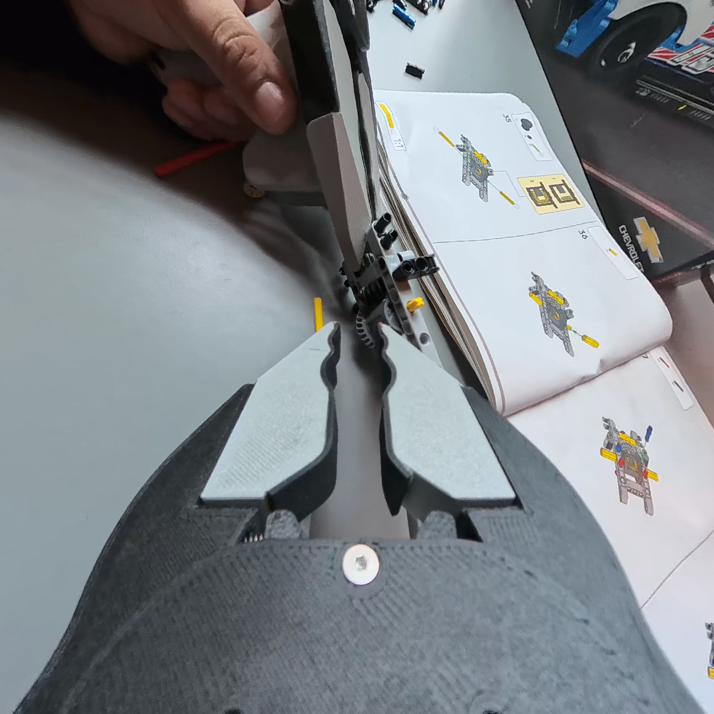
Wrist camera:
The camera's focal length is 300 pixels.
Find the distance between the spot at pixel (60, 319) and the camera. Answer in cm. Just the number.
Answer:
14.0
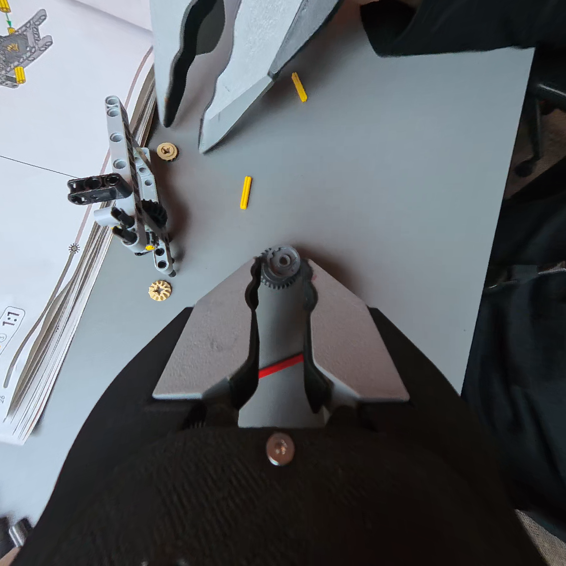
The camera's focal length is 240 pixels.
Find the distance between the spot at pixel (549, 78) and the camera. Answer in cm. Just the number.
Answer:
25.5
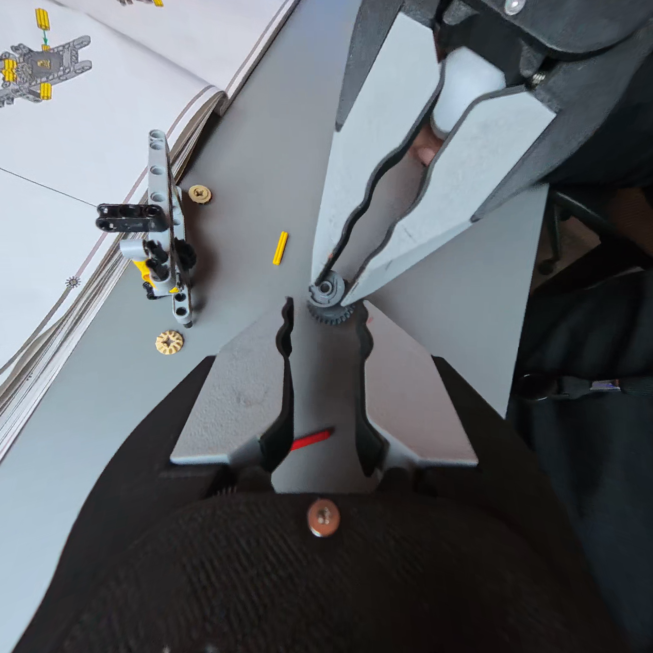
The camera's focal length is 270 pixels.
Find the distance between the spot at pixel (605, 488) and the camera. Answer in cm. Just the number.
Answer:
18.3
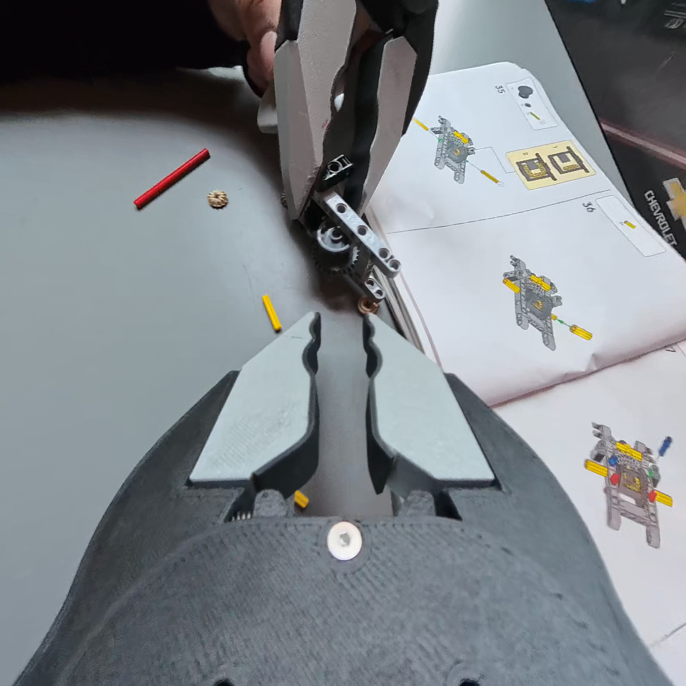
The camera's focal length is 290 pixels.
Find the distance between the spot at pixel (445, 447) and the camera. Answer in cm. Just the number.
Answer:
7.1
